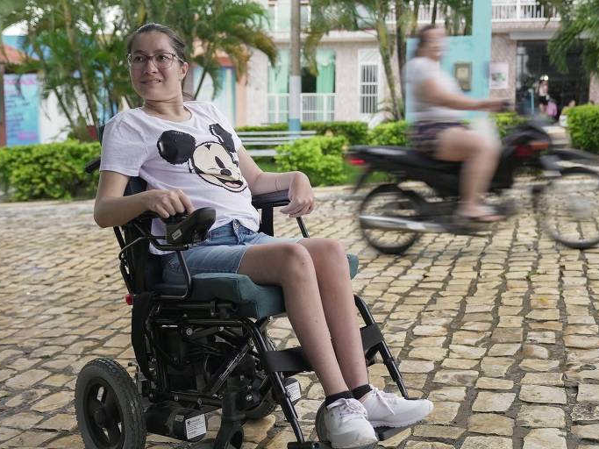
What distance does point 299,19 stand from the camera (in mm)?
18751

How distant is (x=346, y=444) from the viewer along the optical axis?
2725 millimetres

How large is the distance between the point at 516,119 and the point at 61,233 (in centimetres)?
546

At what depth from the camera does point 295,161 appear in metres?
13.8

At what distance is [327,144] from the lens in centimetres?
1407

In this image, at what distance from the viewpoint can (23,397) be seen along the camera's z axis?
14.0 ft

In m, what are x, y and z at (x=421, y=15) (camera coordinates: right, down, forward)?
(4.43, -7.60, 31.40)

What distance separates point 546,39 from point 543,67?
40.9 inches

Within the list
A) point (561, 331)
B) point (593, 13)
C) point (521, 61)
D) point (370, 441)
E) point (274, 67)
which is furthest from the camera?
point (521, 61)

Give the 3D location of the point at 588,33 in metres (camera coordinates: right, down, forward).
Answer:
(5.42, -3.58, 16.19)

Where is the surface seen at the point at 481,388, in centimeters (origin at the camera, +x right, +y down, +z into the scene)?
(84, 76, 399)

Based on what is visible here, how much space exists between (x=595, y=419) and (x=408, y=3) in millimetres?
17709

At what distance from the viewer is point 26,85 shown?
2480 centimetres

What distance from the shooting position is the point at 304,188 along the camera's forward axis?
135 inches

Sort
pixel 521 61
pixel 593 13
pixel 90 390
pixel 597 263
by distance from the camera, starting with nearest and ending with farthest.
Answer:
pixel 90 390
pixel 597 263
pixel 593 13
pixel 521 61

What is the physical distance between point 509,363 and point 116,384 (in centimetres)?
211

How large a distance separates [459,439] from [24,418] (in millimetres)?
1962

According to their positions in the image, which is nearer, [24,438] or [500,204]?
[24,438]

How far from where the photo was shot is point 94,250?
28.3 ft

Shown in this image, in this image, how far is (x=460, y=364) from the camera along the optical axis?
437cm

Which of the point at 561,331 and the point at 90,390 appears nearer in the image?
the point at 90,390

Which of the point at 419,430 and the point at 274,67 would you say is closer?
the point at 419,430

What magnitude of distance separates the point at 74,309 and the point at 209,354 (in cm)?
319
